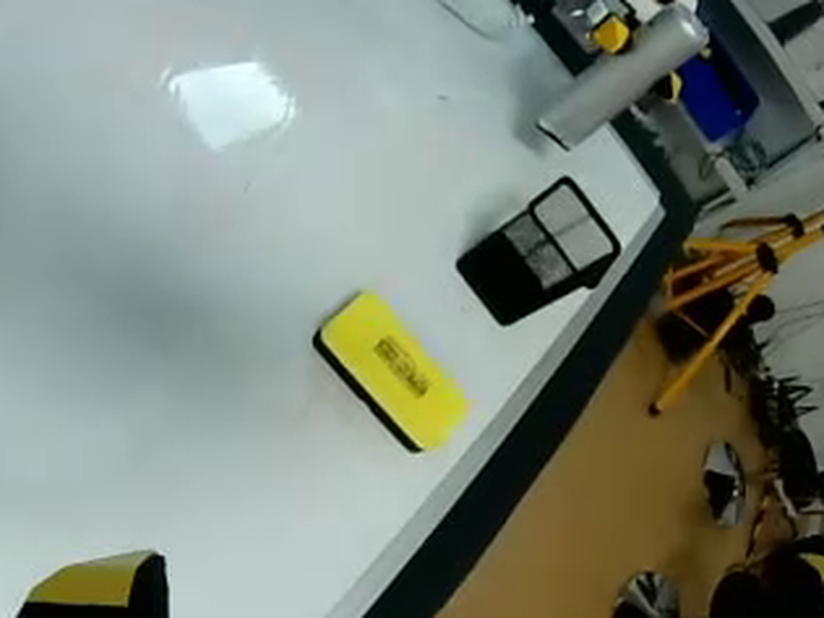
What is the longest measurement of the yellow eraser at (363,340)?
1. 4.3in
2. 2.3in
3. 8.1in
1
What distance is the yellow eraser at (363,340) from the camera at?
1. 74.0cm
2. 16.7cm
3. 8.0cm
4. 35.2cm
4
